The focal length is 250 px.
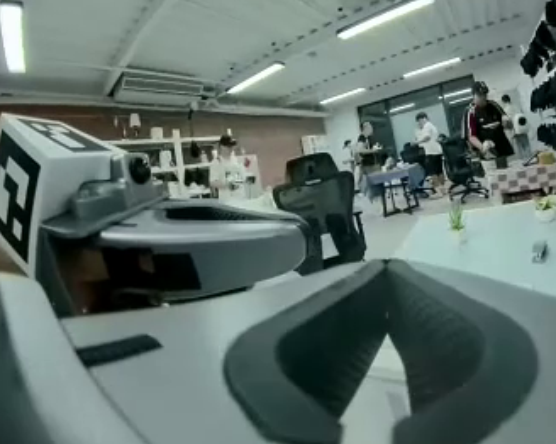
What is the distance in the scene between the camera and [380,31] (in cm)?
286.9

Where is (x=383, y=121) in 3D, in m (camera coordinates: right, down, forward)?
(1.998, -1.930, 4.420)

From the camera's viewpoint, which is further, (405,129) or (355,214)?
(405,129)

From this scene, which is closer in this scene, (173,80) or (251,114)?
(173,80)

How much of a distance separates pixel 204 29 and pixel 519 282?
3.693 m

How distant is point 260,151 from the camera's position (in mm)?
5426

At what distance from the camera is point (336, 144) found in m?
5.181

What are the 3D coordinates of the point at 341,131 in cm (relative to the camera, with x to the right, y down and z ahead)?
(125.2, -185.9, 501.1)

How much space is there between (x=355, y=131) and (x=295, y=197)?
3837 mm

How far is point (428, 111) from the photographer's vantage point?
12.649ft

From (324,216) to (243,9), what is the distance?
249.6 cm

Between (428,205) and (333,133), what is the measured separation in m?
2.554

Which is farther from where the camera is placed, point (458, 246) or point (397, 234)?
point (397, 234)

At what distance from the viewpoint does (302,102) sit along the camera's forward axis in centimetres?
488.0

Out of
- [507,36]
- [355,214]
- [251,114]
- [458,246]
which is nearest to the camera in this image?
[458,246]

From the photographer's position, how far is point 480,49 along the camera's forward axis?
294.7 cm

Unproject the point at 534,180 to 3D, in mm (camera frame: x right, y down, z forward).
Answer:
(2077, -185, 1403)

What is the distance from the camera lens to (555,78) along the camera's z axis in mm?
912

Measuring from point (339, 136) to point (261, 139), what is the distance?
1676 millimetres

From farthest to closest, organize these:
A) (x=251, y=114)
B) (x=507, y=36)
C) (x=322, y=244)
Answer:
(x=251, y=114), (x=507, y=36), (x=322, y=244)

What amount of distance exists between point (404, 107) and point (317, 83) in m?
1.883

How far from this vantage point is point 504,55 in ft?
9.152

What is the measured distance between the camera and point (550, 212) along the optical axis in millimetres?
471
